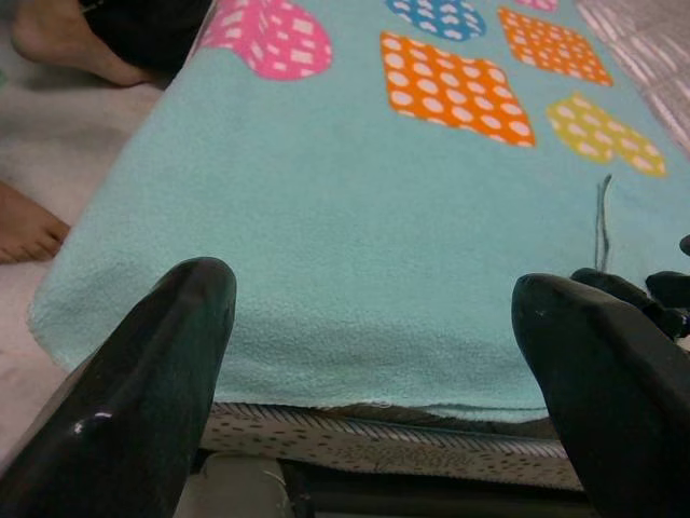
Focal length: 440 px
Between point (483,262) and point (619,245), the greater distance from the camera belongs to point (619,245).
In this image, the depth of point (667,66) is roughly 62.9 centimetres.
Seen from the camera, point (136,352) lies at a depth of 6.3 centimetres.
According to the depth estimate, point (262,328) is 20.2 centimetres from the camera.
